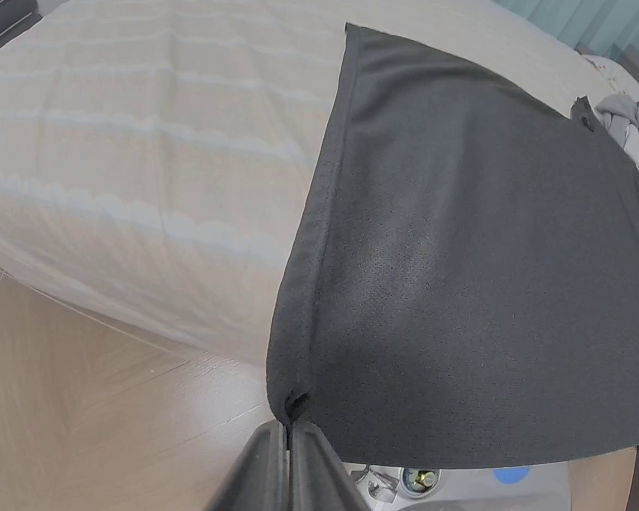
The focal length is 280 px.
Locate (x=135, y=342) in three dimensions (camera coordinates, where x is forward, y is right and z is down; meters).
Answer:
(0.478, -0.369, 0.172)

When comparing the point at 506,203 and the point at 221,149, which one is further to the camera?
the point at 506,203

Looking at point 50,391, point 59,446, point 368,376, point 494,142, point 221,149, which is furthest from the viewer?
point 50,391

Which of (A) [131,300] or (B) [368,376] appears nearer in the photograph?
(B) [368,376]

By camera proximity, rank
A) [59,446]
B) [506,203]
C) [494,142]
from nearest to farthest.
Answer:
[506,203] < [494,142] < [59,446]

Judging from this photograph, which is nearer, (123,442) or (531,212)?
(531,212)

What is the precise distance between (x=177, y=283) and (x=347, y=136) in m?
0.163

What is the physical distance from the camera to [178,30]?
0.263 m

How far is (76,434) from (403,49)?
0.840 m

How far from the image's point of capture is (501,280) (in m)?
0.188

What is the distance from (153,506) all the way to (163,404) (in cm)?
20.9

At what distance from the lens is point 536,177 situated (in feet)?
0.799

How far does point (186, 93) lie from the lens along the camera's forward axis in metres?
0.211

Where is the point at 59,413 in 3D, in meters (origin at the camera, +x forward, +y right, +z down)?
(0.371, -0.523, 0.314)

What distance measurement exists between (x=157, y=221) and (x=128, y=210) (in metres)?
0.024

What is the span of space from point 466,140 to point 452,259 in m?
0.126

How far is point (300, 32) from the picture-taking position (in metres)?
0.293

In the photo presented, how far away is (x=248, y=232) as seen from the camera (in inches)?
6.59

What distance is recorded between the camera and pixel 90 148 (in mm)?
170

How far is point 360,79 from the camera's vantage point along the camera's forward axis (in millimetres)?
252

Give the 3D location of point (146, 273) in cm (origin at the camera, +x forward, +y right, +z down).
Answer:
(17.3, -11.9, 1.1)

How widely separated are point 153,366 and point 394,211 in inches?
20.60

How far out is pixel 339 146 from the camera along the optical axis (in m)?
0.203
